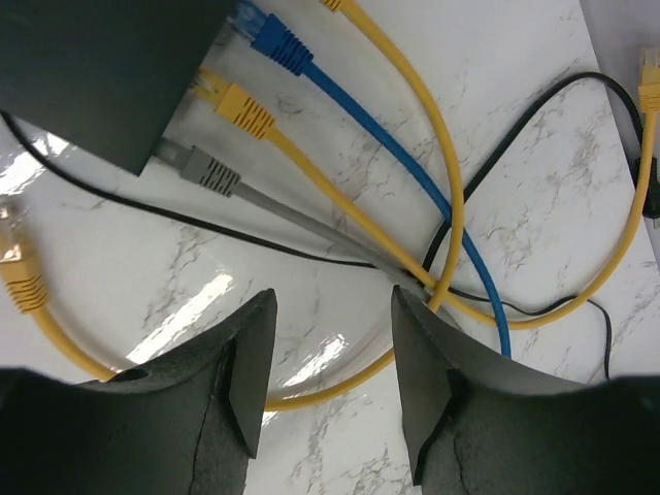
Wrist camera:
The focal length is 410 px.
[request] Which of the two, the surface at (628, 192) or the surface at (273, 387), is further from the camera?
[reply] surface at (628, 192)
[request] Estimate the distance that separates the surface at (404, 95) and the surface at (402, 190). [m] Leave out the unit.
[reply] 0.047
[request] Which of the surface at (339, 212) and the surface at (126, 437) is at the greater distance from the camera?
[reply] surface at (339, 212)
